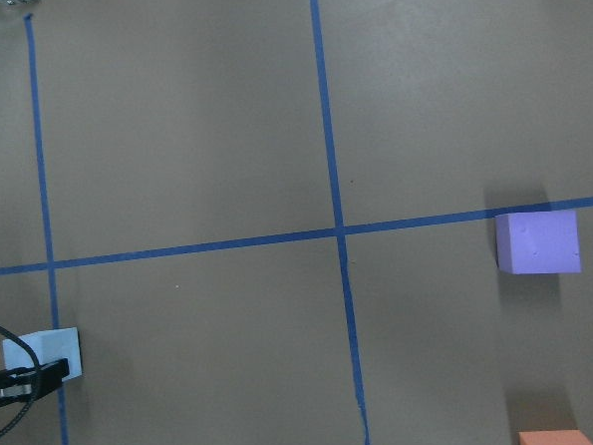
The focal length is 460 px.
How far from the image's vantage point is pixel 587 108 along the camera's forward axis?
1.648 feet

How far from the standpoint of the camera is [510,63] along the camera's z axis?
1.703ft

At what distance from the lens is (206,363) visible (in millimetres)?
572

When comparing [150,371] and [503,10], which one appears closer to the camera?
[503,10]

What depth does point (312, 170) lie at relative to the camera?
0.557 meters

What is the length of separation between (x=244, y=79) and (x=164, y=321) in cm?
32.3

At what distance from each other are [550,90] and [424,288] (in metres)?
0.262

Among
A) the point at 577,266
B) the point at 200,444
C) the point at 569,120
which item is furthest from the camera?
the point at 200,444

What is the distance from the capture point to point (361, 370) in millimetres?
537

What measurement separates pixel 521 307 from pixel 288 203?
0.288 meters

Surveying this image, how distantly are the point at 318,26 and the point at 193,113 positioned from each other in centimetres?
19.0

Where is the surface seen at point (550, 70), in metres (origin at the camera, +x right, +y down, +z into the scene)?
(0.283, -0.169, 0.511)

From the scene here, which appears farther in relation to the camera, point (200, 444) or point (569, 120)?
point (200, 444)

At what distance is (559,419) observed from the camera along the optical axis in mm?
496

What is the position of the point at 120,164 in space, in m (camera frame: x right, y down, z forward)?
(-0.233, -0.077, 0.605)

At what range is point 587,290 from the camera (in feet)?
1.626

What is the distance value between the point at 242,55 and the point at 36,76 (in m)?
0.301

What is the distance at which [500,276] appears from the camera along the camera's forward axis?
1.681 feet

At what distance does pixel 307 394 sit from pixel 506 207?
1.033ft

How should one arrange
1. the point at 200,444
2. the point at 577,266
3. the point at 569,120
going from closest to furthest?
the point at 577,266 → the point at 569,120 → the point at 200,444

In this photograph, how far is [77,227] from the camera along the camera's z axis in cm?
61.4

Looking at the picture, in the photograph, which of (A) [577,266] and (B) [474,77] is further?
(B) [474,77]

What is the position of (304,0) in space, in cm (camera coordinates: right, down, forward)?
(1.0, -27.5, 56.7)
